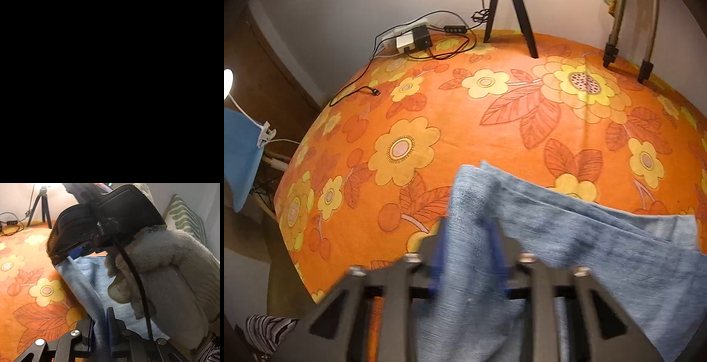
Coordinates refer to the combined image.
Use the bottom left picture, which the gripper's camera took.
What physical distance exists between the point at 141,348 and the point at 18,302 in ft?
0.745

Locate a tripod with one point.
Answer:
[43,199]

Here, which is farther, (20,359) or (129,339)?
(129,339)

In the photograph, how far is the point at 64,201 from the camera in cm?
44.5

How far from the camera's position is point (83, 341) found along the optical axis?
2.54 inches

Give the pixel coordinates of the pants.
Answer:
[84,287]

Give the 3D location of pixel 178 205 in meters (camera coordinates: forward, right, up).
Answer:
(0.593, 0.479, 0.465)

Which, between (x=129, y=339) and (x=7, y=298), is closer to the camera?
(x=129, y=339)

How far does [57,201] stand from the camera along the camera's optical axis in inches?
16.95

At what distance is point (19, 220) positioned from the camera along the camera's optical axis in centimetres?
39.4

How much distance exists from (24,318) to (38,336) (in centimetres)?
4.5

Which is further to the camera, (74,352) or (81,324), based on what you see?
(81,324)

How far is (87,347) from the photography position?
0.196 ft

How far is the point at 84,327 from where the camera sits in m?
0.080

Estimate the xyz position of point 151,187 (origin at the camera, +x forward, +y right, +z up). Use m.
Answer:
(0.521, 0.257, 0.516)

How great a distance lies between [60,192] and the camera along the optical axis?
0.408 metres

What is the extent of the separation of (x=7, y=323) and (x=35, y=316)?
6.2cm

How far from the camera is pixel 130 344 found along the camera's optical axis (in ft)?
0.198
